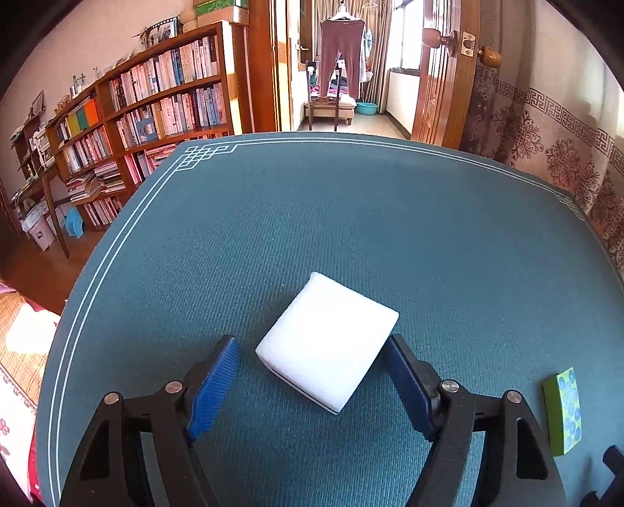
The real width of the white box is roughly 4.4 cm.
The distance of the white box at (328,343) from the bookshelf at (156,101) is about 134.3 cm.
